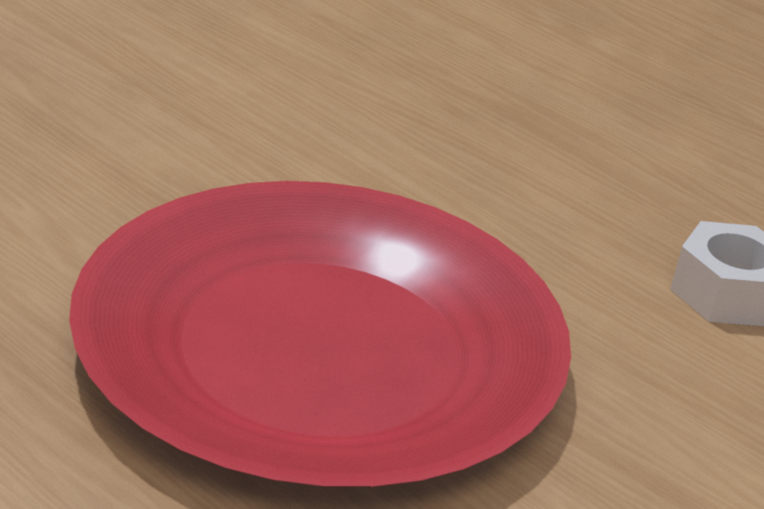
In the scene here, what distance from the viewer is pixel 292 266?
0.542m

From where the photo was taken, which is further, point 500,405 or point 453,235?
point 453,235

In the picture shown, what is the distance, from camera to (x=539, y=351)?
1.636 ft

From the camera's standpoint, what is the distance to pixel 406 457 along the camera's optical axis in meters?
0.448

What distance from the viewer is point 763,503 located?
47.0 cm

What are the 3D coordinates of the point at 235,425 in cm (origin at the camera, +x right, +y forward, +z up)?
(-4.6, 45.8, -5.3)

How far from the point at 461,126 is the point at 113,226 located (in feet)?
0.572

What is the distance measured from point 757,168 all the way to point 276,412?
11.22 inches

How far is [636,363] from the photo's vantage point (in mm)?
524

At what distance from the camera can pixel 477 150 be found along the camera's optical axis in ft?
2.092

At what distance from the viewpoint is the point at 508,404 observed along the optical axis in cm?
47.5

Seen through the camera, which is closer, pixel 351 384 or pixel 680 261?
pixel 351 384

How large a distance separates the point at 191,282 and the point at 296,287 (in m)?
0.038

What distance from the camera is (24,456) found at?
0.449 meters

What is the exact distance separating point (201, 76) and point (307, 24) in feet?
0.263

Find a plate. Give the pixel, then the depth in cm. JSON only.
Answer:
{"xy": [320, 333], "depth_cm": 51.0}

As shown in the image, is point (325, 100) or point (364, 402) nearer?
point (364, 402)

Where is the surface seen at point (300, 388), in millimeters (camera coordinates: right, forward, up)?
(-27, 484, -44)
